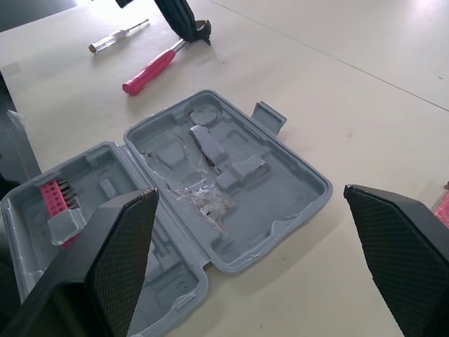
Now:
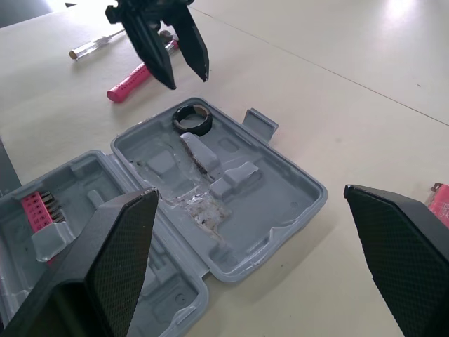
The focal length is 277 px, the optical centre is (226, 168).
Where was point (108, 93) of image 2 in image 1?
[123, 85]
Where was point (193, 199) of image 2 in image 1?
[200, 190]
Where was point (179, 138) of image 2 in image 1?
[189, 131]
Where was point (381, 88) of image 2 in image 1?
[399, 81]
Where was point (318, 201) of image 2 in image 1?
[323, 196]
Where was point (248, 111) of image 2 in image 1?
[257, 104]
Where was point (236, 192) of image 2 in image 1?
[242, 185]
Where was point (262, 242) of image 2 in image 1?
[265, 235]
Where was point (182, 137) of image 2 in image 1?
[191, 129]
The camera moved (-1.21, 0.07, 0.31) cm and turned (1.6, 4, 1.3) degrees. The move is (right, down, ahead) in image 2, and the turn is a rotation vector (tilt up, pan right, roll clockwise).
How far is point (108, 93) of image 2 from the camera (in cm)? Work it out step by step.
Same point in image 1: (123, 85)
Lens distortion: small
Without the rotation = (123, 85) rotated by (-1.6, -4, -1.3) degrees = (99, 94)
Parallax in x = 99 − 108 = -9 px, too small to triangulate
Estimated depth ≈ 36.4 cm
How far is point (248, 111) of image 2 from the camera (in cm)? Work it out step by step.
Same point in image 1: (257, 104)
Lens distortion: small
Without the rotation = (257, 104) rotated by (-1.6, -4, -1.3) degrees = (236, 112)
Parallax in x = 236 − 248 = -12 px
Pixels from centre = 236 − 226 = 10 px
Depth = (focal length × move right − pixels from centre × move ahead) / parallax = (277 × (-1.21) − 10 × 0.31) / (-12) = (-335.17 − 3.1) / (-12) = -338.27 / (-12) = 28.2 cm
